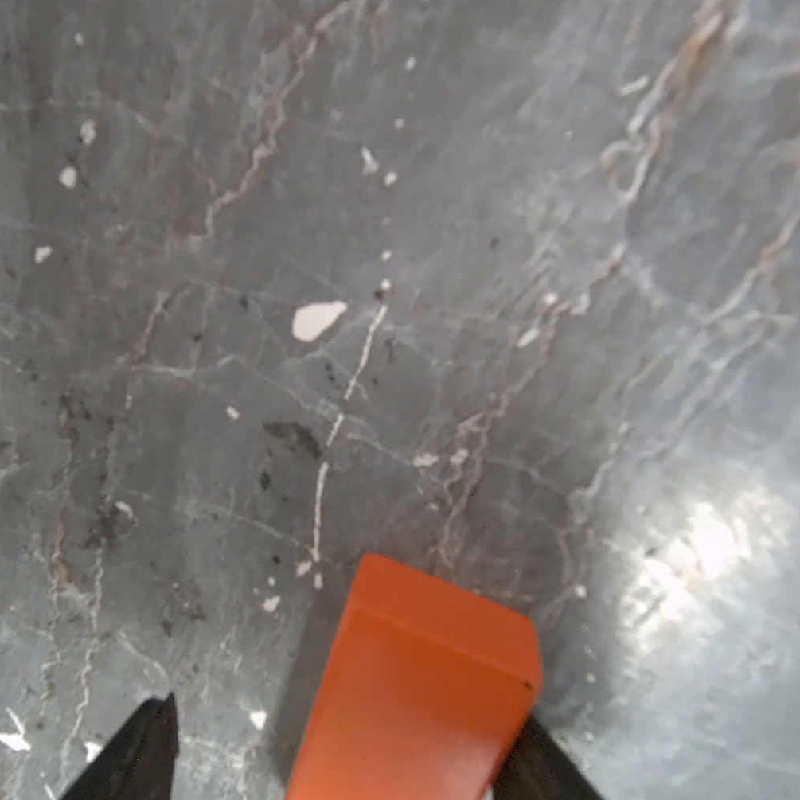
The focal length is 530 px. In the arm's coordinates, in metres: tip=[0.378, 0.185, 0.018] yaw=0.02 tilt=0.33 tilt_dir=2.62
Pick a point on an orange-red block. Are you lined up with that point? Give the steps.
Orange-red block: at (432, 676)
Going straight down, the gripper lands at: (329, 725)
Gap right in the image ≈ 0.017 m
Gap up in the image ≈ 0.019 m
Image right, in the arm's axes = (cos(yaw), sin(yaw)) = (cos(0.02), sin(0.02)) = (1.000, 0.020)
Image up, in the arm's axes = (-sin(yaw), cos(yaw)) = (-0.020, 1.000)
Move = gap right × image right + gap up × image up = 0.017 × (1.000, 0.020) + 0.019 × (-0.020, 1.000) = (0.017, 0.019) m
Goal = tip + move = (0.378, 0.185) + (0.017, 0.019) = (0.395, 0.204) m
Distance to move = √(0.017² + 0.019²) = 0.025 m
Lined up (within 0.02 m)? 0.025 ≥ 0.02, so no
